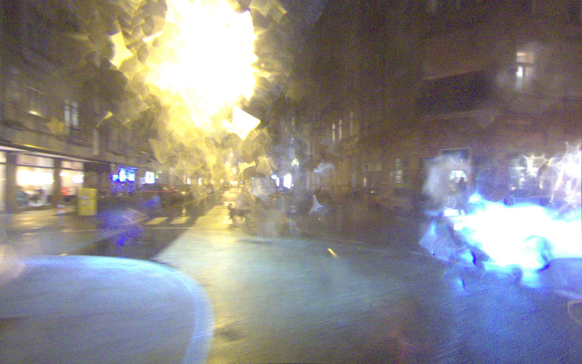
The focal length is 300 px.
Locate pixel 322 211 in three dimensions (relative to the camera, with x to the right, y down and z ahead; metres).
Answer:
(1.63, 1.45, 16.34)

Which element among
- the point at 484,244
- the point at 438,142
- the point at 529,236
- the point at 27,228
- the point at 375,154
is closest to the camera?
the point at 529,236

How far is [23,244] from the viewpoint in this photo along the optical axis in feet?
23.4

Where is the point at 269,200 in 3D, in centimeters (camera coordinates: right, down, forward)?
(-151, 100, 1862)

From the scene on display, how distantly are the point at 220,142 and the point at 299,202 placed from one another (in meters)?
29.0

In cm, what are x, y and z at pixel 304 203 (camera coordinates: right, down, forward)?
(65, 106, 1702)

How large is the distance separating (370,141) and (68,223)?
16.9m

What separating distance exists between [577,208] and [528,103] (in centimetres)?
955

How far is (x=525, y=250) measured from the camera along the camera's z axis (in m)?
5.81

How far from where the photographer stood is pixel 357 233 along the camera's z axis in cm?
933

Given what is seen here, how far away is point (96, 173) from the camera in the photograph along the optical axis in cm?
2454

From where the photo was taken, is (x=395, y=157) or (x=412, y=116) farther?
(x=395, y=157)

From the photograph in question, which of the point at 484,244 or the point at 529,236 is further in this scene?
the point at 484,244

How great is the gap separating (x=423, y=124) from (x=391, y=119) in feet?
10.8

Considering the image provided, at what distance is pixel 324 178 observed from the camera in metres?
31.7

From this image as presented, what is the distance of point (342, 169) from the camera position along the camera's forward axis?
25682 millimetres

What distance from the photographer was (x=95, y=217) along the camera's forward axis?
42.9 ft

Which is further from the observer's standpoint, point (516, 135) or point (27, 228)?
point (516, 135)

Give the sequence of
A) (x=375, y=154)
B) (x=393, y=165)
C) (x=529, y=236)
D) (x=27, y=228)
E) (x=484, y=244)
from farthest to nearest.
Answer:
(x=375, y=154)
(x=393, y=165)
(x=27, y=228)
(x=484, y=244)
(x=529, y=236)

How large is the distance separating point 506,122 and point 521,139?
1175 mm

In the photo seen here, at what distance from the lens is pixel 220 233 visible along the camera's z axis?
8866mm

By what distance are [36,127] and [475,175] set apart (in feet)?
75.2

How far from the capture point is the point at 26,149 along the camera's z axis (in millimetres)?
14503
